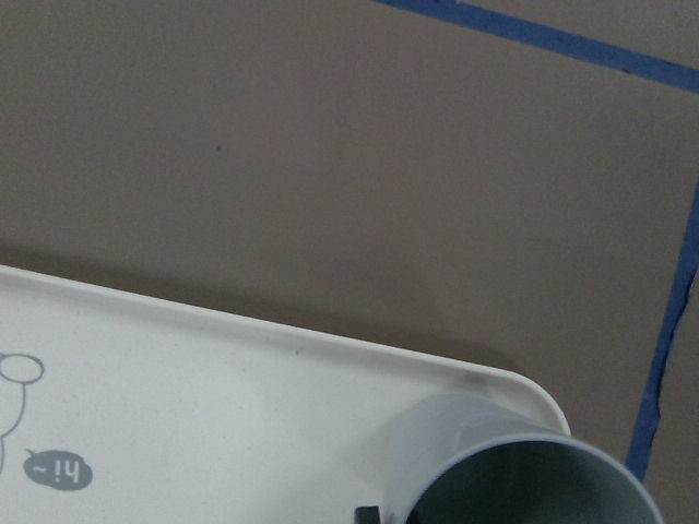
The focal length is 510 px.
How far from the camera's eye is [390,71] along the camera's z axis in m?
0.214

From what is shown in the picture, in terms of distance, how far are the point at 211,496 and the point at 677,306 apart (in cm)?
21.3

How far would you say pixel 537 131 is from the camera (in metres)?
0.216

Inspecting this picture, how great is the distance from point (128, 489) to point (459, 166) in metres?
0.193

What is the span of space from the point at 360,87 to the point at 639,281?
0.475 ft

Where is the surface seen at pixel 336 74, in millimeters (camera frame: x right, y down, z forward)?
(-5, -80, 214)

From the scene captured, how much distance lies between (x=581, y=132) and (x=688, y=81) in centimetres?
5.3

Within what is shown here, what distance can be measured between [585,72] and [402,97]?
0.080 metres

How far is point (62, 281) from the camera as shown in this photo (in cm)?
20.0

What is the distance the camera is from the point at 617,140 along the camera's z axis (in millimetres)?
217

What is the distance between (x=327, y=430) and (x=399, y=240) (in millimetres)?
85

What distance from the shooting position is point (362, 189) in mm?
214

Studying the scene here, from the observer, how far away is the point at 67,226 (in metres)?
0.211

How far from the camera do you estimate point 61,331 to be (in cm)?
20.8

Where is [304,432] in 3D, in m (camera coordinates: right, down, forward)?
(-0.019, 0.070, 0.211)

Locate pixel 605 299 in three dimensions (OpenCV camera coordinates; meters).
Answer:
(0.109, 0.015, 0.217)

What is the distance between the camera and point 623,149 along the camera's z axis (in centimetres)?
21.7

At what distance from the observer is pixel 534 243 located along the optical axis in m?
0.216
